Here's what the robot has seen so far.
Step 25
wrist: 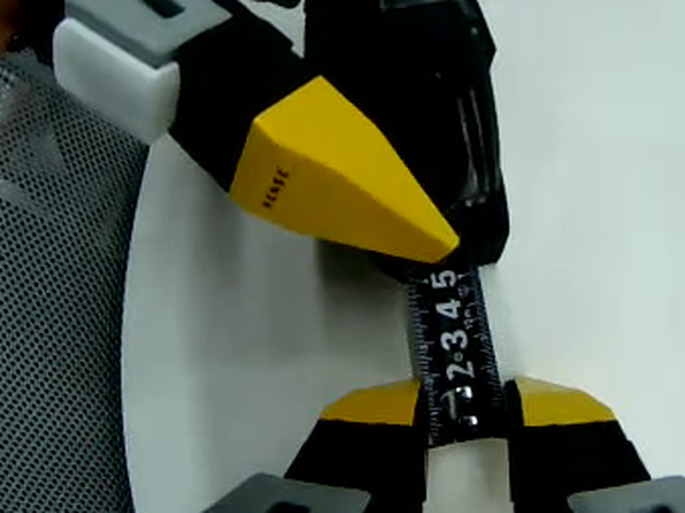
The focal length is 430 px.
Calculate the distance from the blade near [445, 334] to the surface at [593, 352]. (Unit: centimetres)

5.1 cm.

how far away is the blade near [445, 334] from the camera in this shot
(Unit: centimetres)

11.6 cm.

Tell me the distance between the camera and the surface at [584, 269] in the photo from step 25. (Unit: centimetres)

12.7 cm.

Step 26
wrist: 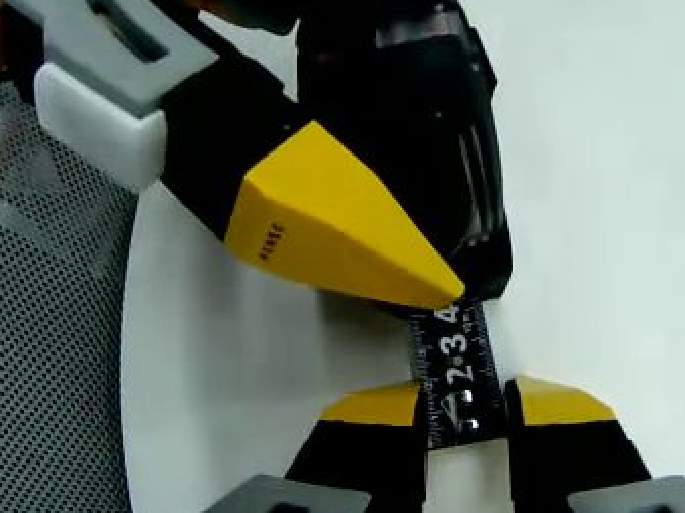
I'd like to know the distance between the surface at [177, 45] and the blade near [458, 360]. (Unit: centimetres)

10.4 cm.

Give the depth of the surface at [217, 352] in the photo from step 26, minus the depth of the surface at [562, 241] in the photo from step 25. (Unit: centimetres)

3.4 cm.

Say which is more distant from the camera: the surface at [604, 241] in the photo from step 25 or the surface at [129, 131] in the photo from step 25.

The surface at [604, 241] in the photo from step 25.

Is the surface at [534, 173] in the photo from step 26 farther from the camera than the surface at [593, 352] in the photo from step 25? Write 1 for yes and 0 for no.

1

